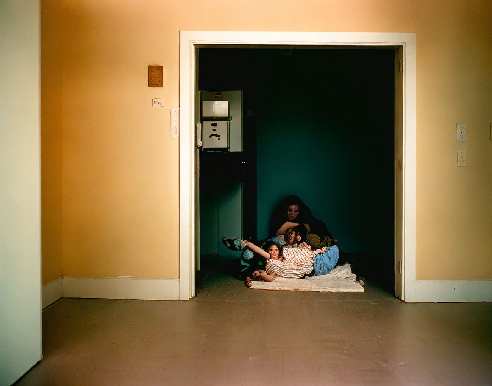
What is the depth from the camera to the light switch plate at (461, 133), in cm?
262.5
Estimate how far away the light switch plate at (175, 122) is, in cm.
264.5
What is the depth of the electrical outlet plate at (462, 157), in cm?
262.9
